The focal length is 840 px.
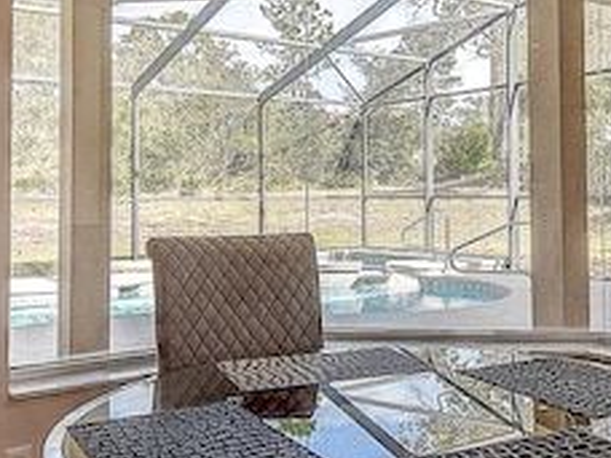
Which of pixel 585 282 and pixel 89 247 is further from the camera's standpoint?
pixel 585 282

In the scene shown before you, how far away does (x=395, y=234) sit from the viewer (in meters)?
4.36

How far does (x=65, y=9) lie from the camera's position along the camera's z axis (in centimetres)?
338

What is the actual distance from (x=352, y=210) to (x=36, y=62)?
1685 mm

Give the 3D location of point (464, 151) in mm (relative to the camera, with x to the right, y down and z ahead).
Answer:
(871, -424, 4461)

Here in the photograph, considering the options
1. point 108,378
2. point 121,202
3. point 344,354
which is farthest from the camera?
point 121,202

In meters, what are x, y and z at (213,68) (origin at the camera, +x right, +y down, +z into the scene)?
(-0.40, -0.73, 3.82)

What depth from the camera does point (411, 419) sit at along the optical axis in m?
1.79

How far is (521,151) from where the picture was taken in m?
4.44

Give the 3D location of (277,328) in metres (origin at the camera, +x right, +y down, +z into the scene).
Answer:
(-0.08, 0.31, 2.67)

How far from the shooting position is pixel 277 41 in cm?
395

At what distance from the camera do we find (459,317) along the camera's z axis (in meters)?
4.04

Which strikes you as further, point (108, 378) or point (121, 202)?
point (121, 202)

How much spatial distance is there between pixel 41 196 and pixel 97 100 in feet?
1.76

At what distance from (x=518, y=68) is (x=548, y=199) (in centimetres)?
73

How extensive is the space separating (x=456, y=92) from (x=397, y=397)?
9.08 ft

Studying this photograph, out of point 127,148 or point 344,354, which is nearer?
point 344,354

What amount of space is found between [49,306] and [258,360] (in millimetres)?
1111

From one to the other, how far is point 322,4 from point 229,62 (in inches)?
22.6

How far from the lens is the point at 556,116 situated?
4324 mm

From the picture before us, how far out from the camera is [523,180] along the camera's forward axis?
4.48 m

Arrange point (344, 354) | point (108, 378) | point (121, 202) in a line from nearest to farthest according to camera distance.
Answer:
point (344, 354) < point (108, 378) < point (121, 202)

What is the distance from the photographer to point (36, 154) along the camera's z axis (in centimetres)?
312
